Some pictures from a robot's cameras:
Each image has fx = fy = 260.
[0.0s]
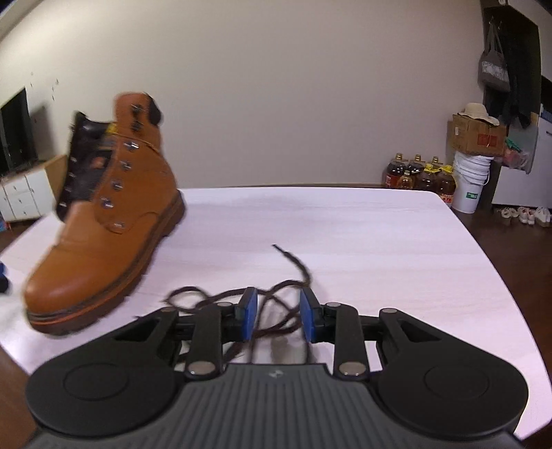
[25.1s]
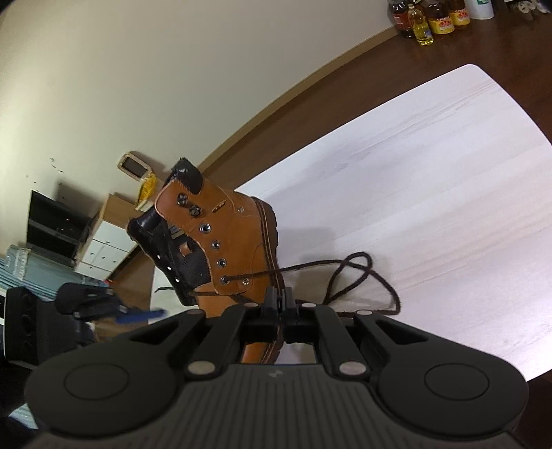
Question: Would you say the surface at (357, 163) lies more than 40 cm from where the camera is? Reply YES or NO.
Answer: NO

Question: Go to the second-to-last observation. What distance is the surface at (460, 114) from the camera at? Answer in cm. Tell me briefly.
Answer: It's 131 cm away.

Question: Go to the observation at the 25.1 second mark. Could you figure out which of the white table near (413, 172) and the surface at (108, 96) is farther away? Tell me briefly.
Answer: Farther: the surface at (108, 96)

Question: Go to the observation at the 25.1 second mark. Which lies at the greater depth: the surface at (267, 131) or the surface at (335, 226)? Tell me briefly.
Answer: The surface at (267, 131) is the more distant one.

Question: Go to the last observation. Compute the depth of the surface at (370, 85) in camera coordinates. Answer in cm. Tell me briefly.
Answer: The camera is 118 cm from the surface at (370, 85).

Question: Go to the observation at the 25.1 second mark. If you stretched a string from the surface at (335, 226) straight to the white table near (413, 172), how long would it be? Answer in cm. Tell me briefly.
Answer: About 10 cm apart.

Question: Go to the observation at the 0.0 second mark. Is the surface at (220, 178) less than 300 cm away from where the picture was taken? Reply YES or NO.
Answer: YES

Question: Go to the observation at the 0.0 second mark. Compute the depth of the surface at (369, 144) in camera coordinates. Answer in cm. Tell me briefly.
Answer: That's 157 cm.

